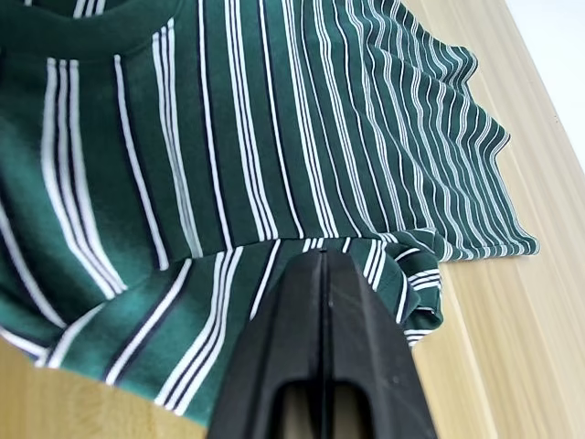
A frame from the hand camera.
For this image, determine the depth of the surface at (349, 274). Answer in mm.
Close to 76 mm.
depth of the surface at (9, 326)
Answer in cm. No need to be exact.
The camera is 7 cm from the surface at (9, 326).
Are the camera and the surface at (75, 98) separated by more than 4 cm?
yes
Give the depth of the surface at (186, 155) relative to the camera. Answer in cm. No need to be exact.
I'd say 13 cm.
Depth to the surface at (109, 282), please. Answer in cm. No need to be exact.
9 cm from the camera.
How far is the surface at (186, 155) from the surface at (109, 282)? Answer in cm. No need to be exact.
Straight line: 7 cm.
